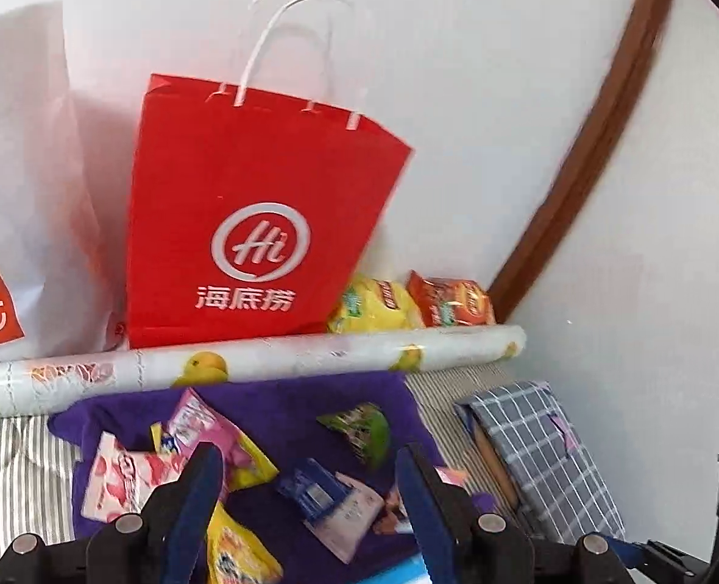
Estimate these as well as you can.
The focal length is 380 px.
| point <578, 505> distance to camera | 16.0 inches. |
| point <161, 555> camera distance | 2.1 inches. |
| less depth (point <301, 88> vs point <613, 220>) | Point <301, 88>. |
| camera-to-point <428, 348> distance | 18.5 inches. |
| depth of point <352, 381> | 16.0 inches. |
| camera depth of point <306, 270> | 14.1 inches. |
